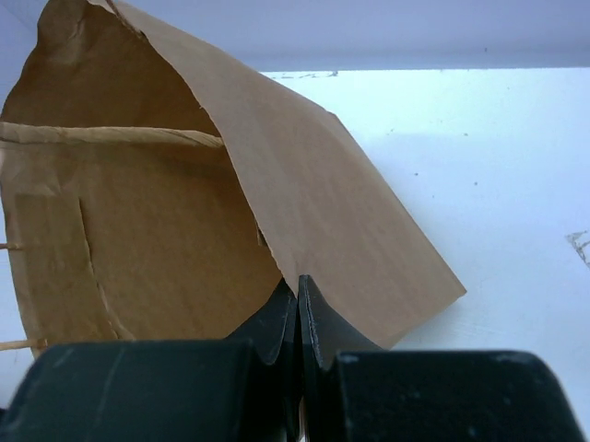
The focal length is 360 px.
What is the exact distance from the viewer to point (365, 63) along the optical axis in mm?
600

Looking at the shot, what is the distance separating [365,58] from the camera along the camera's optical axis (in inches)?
23.46

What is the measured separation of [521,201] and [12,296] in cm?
80.0

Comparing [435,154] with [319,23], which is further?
[319,23]

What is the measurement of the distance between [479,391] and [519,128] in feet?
1.772

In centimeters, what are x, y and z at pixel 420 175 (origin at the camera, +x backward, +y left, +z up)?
(-48.9, -16.0, 7.0)

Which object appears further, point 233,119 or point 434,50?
point 434,50

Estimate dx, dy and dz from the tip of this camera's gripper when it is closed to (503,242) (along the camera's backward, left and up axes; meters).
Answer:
(-0.276, -0.239, -0.001)

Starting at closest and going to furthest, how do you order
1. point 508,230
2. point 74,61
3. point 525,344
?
1. point 74,61
2. point 525,344
3. point 508,230

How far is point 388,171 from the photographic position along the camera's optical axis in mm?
505

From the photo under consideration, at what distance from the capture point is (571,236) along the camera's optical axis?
0.407 m

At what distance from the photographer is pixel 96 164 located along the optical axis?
222mm

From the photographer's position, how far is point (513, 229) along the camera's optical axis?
1.402ft

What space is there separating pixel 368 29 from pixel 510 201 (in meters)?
0.331

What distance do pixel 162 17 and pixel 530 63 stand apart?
1.986ft

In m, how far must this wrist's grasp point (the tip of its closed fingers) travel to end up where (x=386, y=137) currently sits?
0.424

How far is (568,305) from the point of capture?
1.257ft

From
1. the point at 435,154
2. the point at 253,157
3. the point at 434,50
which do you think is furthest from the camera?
the point at 434,50

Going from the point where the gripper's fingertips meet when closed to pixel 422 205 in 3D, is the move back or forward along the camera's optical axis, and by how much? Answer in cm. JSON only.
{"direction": "forward", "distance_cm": 32.3}

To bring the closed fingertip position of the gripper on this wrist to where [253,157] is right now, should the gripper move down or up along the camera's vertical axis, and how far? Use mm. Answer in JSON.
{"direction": "up", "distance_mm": 45}

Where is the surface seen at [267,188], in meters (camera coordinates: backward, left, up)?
(-0.141, 0.013, 0.015)

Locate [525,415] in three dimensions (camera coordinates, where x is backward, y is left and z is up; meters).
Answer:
(-0.031, -0.019, -0.016)

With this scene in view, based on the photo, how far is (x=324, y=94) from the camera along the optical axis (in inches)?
23.35

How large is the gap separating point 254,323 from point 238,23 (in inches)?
25.10

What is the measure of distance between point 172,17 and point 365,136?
40.8 centimetres

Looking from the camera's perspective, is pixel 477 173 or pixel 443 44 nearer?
pixel 477 173

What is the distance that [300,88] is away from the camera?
0.614 metres
